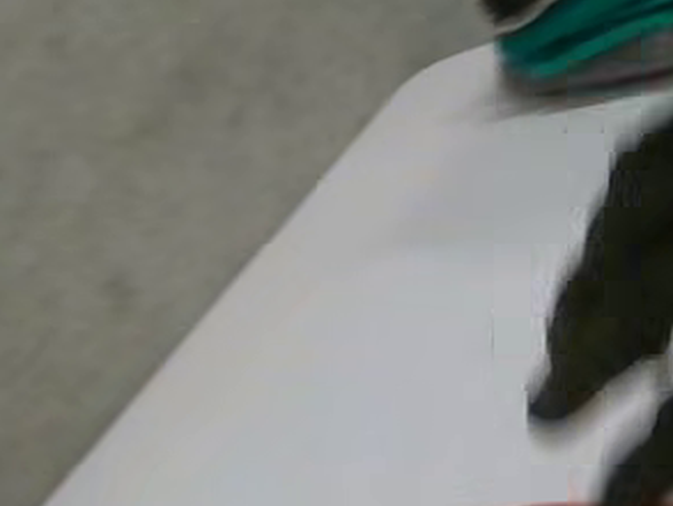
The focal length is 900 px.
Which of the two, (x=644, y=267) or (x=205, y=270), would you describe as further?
(x=205, y=270)

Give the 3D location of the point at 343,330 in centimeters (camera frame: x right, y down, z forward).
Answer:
(0.5, 5.0, 62.2)

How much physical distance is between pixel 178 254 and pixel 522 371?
1.321 feet

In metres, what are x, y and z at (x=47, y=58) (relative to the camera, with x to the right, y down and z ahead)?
(-0.238, -0.160, 0.729)

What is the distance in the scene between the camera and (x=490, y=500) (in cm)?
41.6

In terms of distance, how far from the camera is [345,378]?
0.57 meters

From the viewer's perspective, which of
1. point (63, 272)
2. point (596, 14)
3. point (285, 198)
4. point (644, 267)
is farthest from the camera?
point (285, 198)

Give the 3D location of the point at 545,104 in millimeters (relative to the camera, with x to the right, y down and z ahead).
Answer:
(168, -119, 713)

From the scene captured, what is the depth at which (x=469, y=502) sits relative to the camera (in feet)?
1.39

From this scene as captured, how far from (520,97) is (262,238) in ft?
0.90

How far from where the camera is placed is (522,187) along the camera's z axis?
62.6cm

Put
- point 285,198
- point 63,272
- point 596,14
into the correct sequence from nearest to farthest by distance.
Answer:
1. point 596,14
2. point 63,272
3. point 285,198

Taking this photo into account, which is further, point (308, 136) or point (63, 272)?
point (308, 136)

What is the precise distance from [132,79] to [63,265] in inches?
6.84

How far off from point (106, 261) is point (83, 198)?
0.05 meters

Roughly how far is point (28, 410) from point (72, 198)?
16.6 cm

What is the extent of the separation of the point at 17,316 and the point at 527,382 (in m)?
0.41

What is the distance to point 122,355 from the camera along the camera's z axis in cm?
75.3

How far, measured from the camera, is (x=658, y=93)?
615mm

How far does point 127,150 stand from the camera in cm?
77.0

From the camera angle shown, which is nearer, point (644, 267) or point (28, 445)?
point (644, 267)

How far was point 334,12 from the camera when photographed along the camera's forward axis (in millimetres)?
947

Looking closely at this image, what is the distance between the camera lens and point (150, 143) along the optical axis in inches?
30.96
